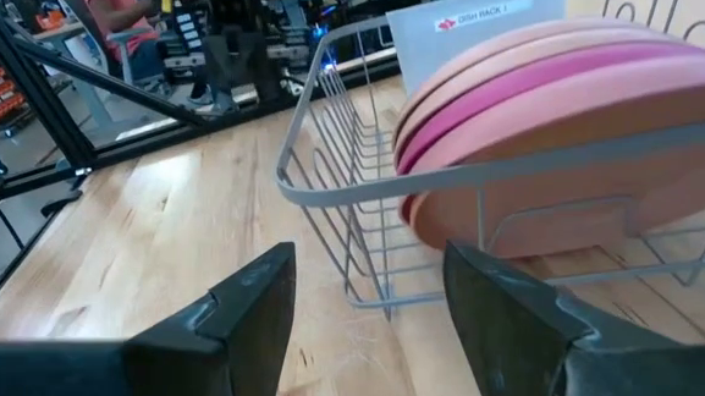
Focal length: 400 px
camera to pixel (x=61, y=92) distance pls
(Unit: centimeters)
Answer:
63.5cm.
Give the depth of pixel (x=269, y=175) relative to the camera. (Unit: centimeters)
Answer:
52.0cm.
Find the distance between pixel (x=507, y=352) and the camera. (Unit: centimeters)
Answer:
8.0cm.
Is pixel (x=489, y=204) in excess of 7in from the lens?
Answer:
Yes.
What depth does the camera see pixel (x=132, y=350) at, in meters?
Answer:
0.035m.
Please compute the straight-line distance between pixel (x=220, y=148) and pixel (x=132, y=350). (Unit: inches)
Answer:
25.5in.
